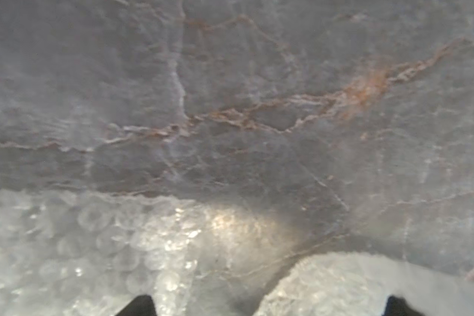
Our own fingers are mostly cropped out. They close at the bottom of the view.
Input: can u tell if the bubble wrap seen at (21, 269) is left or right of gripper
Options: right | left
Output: left
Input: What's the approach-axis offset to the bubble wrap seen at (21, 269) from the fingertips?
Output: 0.2 inches.
